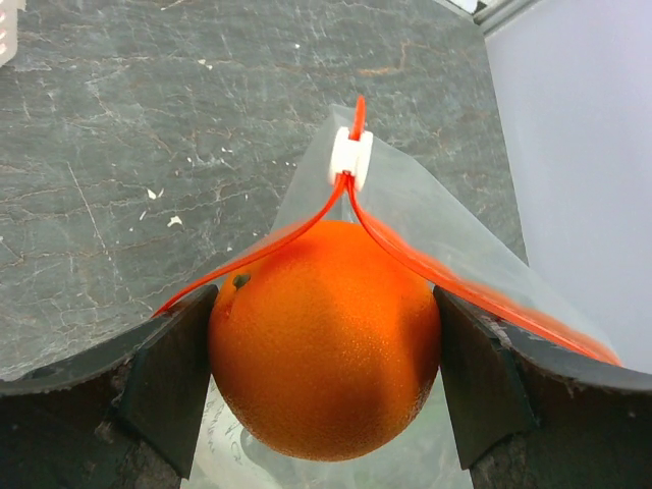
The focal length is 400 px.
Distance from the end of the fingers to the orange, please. Roughly 3.9 cm
